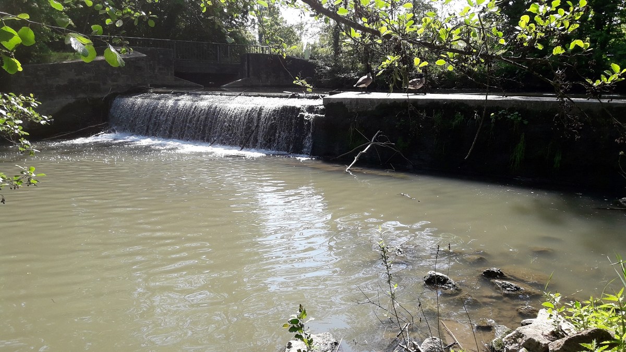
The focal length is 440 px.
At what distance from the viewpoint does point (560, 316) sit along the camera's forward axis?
238cm

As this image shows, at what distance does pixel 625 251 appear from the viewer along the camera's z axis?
14.1 ft

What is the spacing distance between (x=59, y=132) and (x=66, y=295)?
11633 mm

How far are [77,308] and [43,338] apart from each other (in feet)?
1.22

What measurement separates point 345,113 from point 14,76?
9973mm

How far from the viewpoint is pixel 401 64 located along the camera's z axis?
92.7 inches

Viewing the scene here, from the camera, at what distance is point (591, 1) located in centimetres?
1211

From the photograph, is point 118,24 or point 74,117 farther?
point 74,117

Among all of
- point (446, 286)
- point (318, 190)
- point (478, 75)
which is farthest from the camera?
point (318, 190)

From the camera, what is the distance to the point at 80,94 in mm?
13875

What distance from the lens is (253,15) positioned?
10.3 ft

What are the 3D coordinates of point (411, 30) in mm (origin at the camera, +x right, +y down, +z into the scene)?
(483, -714, 2178)

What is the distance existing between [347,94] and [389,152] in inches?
79.4

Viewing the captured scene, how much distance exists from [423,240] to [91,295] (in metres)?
3.10

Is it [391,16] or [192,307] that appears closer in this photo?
[391,16]

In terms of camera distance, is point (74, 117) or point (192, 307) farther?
point (74, 117)

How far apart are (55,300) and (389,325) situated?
7.94ft

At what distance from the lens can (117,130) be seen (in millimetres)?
13336

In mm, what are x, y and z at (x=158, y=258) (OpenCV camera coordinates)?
(-1388, 742, 3996)

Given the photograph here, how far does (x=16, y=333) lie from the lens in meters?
2.82

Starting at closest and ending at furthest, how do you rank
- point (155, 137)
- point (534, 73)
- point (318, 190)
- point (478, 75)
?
point (534, 73)
point (478, 75)
point (318, 190)
point (155, 137)

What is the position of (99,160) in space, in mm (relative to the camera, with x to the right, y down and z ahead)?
(-4303, -305, 8938)

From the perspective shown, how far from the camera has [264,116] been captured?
10734mm
